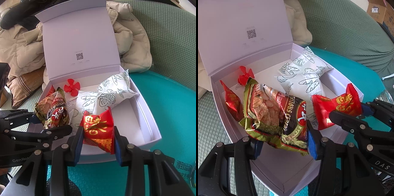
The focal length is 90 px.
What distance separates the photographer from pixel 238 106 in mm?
109

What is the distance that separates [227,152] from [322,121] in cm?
11.9

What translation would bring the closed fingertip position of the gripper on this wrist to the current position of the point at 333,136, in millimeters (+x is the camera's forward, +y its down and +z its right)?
(20, 37, 84)

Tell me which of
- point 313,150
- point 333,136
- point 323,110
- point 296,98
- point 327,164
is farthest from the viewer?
point 333,136

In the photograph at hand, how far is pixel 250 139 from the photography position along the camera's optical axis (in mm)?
73

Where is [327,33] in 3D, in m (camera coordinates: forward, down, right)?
(0.330, -0.289, 0.155)

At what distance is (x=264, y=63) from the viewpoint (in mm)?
200

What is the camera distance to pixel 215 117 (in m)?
0.12

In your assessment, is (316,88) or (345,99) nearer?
(345,99)

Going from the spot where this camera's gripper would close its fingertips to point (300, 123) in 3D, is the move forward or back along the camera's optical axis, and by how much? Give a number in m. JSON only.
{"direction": "back", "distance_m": 0.042}

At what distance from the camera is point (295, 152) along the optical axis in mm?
129

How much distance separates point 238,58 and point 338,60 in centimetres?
36.5

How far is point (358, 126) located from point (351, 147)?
2.9 cm

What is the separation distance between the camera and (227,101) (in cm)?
9.9

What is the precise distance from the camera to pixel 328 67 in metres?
0.18

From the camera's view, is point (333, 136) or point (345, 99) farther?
point (333, 136)

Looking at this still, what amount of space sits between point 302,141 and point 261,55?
18.5 cm

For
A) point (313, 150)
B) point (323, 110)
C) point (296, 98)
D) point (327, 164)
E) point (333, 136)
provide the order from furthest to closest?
1. point (333, 136)
2. point (323, 110)
3. point (296, 98)
4. point (313, 150)
5. point (327, 164)

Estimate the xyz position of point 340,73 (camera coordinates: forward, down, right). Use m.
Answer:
(0.178, -0.051, 0.098)

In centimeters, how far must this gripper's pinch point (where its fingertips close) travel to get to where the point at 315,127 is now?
4.9

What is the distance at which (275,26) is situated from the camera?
166 mm

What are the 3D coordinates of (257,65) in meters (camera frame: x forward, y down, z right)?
(0.190, -0.074, -0.086)

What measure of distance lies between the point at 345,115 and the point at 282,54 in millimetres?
207

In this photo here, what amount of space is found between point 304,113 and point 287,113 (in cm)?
1.8

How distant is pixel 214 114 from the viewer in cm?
12.8

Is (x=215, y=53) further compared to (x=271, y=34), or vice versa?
(x=271, y=34)

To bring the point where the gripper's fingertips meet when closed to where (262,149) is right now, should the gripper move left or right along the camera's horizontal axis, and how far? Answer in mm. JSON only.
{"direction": "left", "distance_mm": 35}
